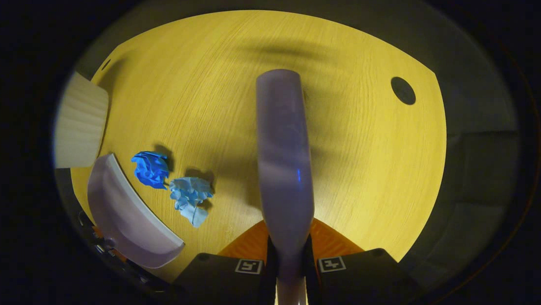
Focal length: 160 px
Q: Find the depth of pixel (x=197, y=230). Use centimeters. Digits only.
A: 17.9
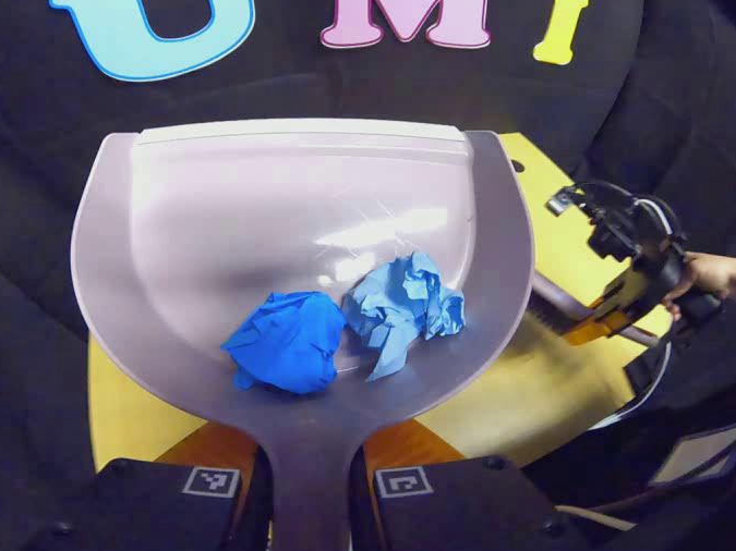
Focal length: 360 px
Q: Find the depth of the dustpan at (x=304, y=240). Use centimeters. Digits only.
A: 15.7
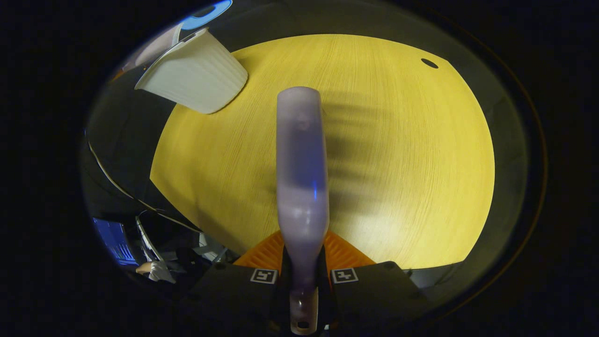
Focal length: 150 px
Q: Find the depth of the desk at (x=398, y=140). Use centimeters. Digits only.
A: 18.6
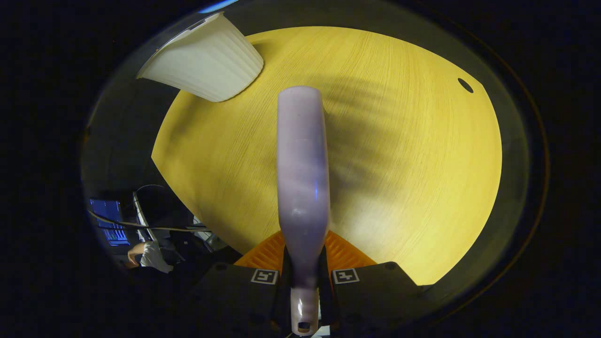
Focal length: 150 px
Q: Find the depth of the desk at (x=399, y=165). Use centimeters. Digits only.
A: 13.5
